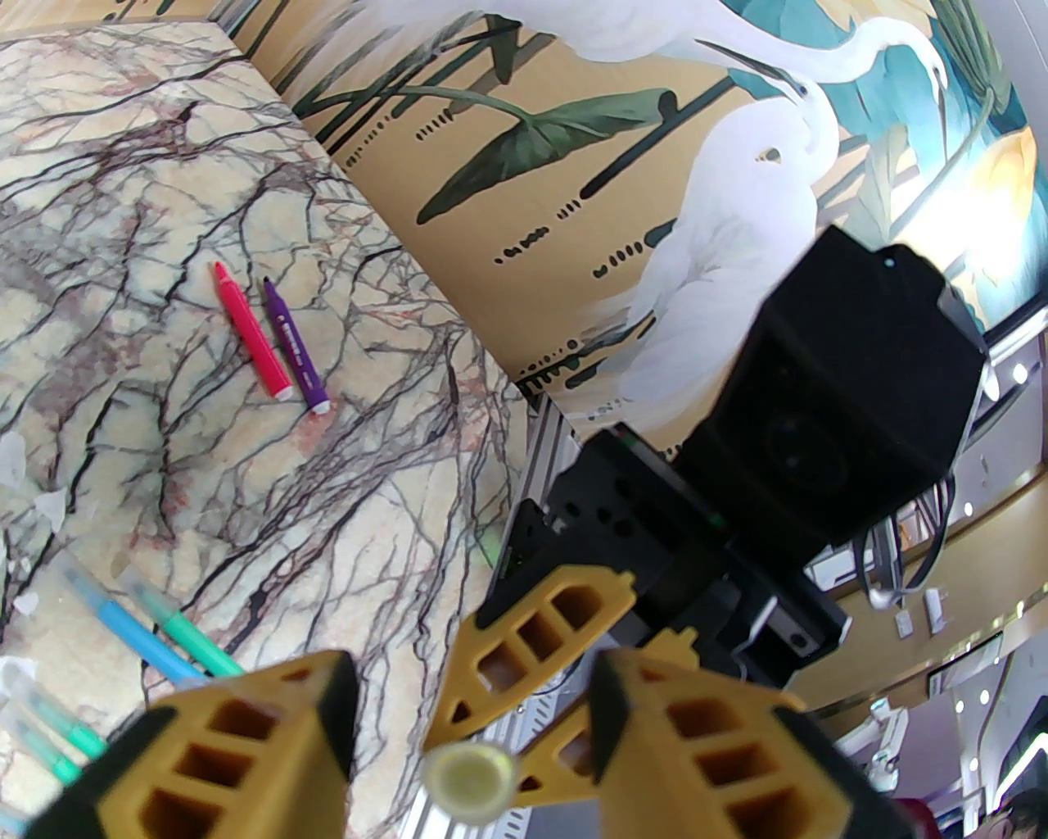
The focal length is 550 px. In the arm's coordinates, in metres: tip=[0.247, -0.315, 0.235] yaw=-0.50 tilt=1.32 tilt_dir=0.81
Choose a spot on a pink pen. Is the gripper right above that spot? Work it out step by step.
Pink pen: at (250, 332)
Where the gripper would land: (137, 701)
Gap right in the image ≈ 0.005 m
Gap up in the image ≈ 0.265 m
Image right, in the arm's axes = (cos(yaw), sin(yaw)) = (cos(-0.50), sin(-0.50)) = (0.878, -0.479)
Image up, in the arm's axes = (-sin(yaw), cos(yaw)) = (0.479, 0.878)
Move = gap right * image right + gap up * image up = 0.005 * (0.878, -0.479) + 0.265 * (0.479, 0.878) = (0.131, 0.230) m
Target = tip + move = (0.247, -0.315) + (0.131, 0.230) = (0.378, -0.085) m
Length of the move = sqrt(0.131^2 + 0.230^2) = 0.265 m
Lined up (within 0.02 m)? 0.265 >= 0.02, so no
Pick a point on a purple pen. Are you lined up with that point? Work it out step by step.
Purple pen: at (295, 347)
Where the gripper would land: (137, 701)
Gap right in the image ≈ 0.044 m
Gap up in the image ≈ 0.278 m
Image right, in the arm's axes = (cos(yaw), sin(yaw)) = (cos(-0.50), sin(-0.50)) = (0.878, -0.479)
Image up, in the arm's axes = (-sin(yaw), cos(yaw)) = (0.479, 0.878)
Move = gap right * image right + gap up * image up = 0.044 * (0.878, -0.479) + 0.278 * (0.479, 0.878) = (0.172, 0.223) m
Target = tip + move = (0.247, -0.315) + (0.172, 0.223) = (0.419, -0.092) m
Length of the move = sqrt(0.172^2 + 0.223^2) = 0.282 m
Lined up (within 0.02 m)? 0.282 >= 0.02, so no
